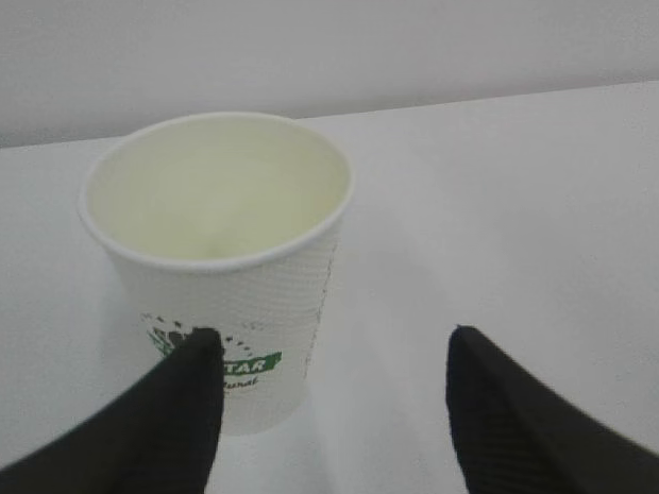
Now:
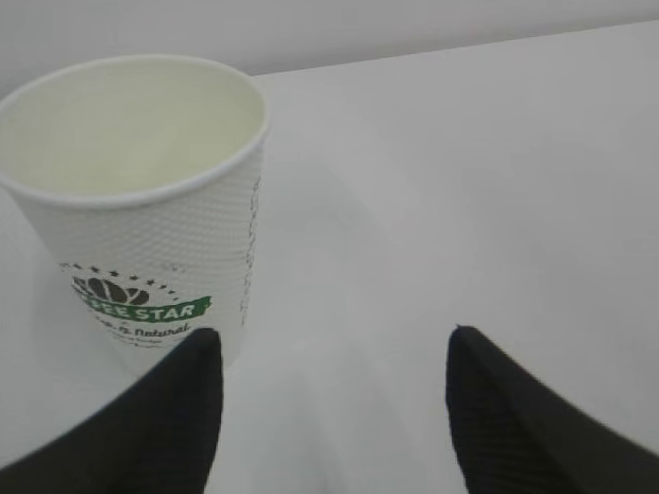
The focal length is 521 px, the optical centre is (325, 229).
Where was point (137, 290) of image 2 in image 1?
hidden
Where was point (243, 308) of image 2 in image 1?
[308, 361]
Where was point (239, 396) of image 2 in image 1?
[300, 452]
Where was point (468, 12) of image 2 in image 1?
[536, 58]
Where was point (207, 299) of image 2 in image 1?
[278, 354]
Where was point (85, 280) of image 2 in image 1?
[165, 332]
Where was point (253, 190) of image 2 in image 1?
[331, 252]
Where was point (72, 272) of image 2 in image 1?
[153, 323]
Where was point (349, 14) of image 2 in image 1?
[416, 58]
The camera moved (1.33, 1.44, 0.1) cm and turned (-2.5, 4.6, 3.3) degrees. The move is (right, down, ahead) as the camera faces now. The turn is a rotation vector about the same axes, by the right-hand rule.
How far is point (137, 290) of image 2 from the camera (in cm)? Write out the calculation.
Match in image 1: hidden, so can't triangulate
Estimated depth ≈ 18.1 cm
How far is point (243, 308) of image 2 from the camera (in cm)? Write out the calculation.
Match in image 1: (308, 361)
Lens distortion: small
With the camera's turn undone = (308, 361) rotated by (2.5, -4.6, -3.3) degrees = (273, 340)
Disparity in y = 340 − 308 = 32 px
Pixels from centre = 340 − 229 = 111 px
Depth = (focal length × move down − pixels from centre × move ahead) ÷ disparity = (521 × 1.44 − 111 × 0.1) ÷ 32 = (750.24 − 11.1) ÷ 32 = 739.14 ÷ 32 = 23.1 cm
